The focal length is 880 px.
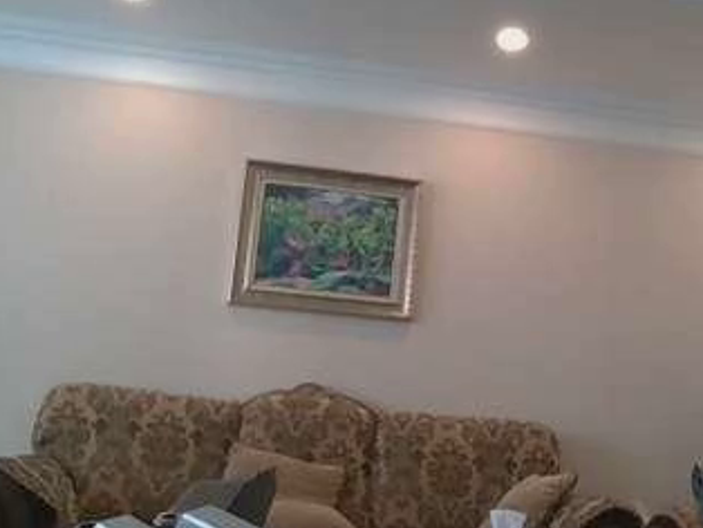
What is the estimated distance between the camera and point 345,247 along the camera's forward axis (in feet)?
13.030

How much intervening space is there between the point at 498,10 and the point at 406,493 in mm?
1959

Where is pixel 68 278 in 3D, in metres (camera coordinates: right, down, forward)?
(-1.194, 0.064, 3.864)

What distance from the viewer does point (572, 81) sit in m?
4.044

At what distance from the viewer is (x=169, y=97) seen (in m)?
4.072

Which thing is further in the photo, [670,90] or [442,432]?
[670,90]

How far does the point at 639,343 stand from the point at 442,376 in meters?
0.951

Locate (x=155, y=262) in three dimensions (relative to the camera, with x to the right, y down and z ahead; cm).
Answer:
(-83.9, -0.4, 390.6)

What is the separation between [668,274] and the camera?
4.065 meters

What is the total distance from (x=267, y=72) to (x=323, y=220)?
742mm

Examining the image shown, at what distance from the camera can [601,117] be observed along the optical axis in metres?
4.209

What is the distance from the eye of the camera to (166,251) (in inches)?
154.40

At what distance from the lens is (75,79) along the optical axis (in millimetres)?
4056

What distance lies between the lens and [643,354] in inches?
156.17

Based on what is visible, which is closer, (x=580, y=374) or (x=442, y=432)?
(x=442, y=432)

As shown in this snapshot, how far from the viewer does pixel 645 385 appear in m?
3.935

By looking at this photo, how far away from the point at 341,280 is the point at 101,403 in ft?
3.695

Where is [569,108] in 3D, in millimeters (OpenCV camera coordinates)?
(1063, -759, 4200)

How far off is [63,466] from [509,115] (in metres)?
2.479

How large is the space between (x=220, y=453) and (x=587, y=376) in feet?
5.476

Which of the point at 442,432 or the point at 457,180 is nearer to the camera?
the point at 442,432
